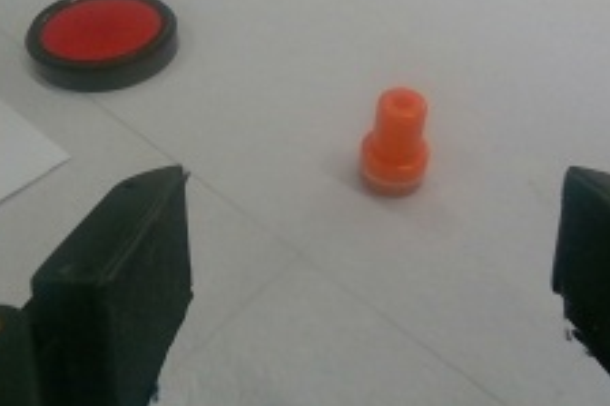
How much is the width of the orange cap seen at 396,151?
23 millimeters
Need the orange cap seen at 396,151's length.
40 millimeters
Find the depth of the orange cap seen at 396,151.
216 millimeters
